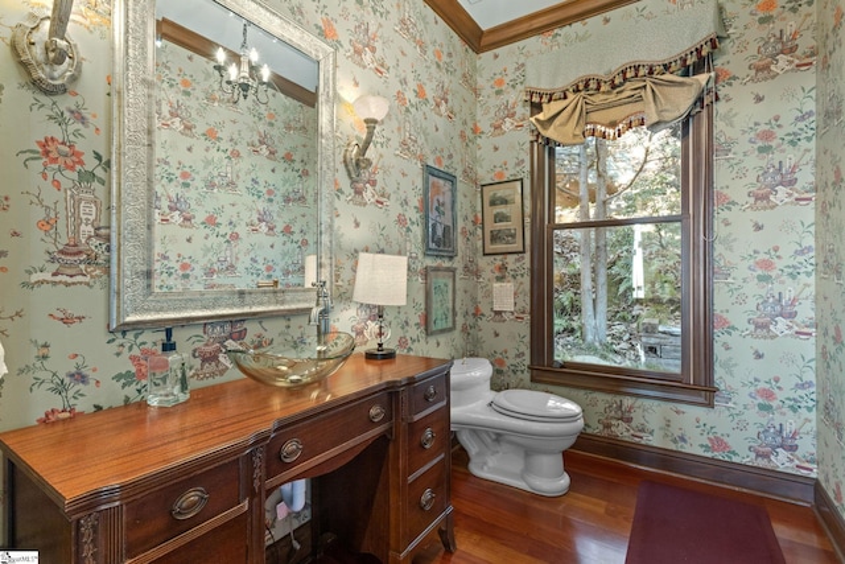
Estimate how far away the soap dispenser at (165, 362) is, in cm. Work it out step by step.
Endpoints: (167, 327), (167, 407)
Physical size ≈ 22.7 cm
Apparent size = 407 − 327 = 80 px
Focal length ≈ 410 px
Depth = focal length × physical size ÷ apparent size = 410 × 22.7 ÷ 80 = 116.3 cm
